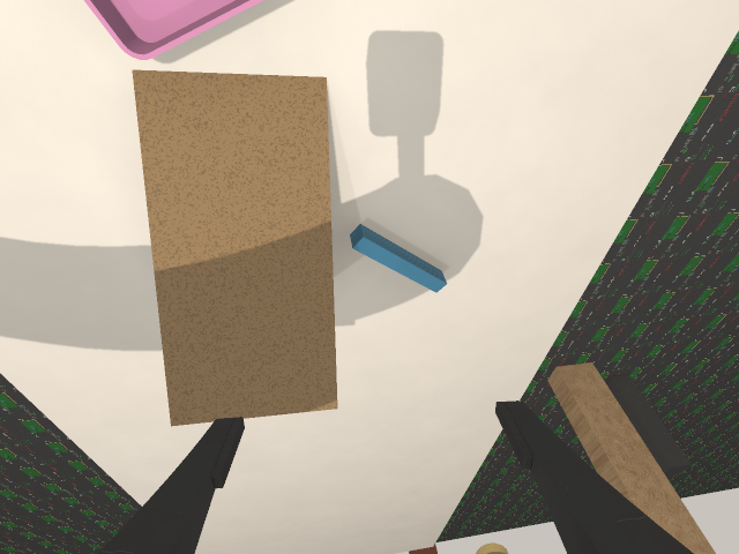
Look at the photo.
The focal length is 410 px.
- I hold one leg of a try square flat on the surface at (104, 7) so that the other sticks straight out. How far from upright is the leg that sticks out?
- Roughly 89°.
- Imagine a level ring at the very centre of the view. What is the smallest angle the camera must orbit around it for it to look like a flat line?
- Roughly 45°.
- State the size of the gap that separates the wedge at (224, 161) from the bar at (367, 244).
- Roughly 1.8 centimeters.
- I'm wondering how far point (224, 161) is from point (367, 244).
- Roughly 10.9 centimeters.
